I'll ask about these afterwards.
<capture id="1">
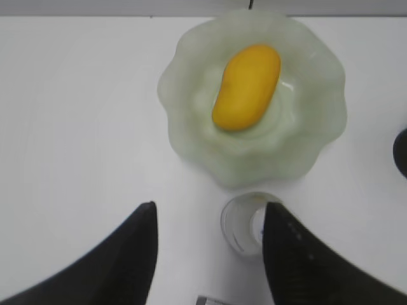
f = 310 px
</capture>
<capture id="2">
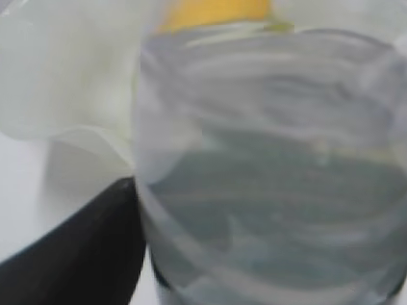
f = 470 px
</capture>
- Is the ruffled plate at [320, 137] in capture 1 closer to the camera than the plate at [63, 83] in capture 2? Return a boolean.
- false
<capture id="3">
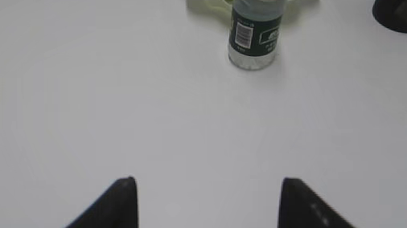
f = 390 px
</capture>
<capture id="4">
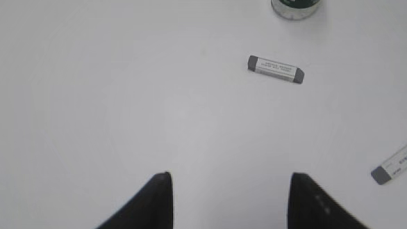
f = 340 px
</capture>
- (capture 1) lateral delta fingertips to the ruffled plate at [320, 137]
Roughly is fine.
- right 0.12 m
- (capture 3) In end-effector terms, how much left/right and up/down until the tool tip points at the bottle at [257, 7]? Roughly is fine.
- right 0.06 m, up 0.02 m
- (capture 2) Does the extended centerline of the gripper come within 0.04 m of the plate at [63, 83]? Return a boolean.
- false
